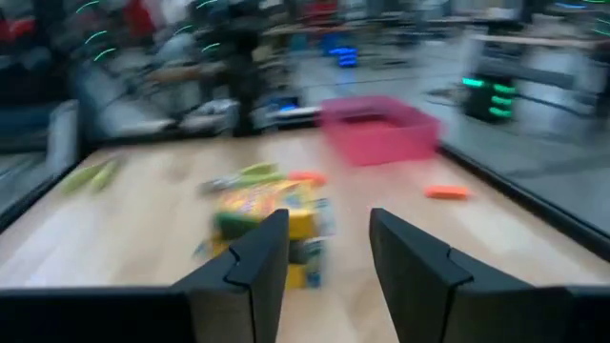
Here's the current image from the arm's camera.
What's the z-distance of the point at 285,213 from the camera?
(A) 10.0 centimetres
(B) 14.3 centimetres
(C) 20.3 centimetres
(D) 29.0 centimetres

A

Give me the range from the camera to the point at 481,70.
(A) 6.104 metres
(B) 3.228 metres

B

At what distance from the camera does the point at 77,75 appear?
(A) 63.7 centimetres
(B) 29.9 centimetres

A

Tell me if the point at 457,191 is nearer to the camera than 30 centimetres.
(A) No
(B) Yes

A

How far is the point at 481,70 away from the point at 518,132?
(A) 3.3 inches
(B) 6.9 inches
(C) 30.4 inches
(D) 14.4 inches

C

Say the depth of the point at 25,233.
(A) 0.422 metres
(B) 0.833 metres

A

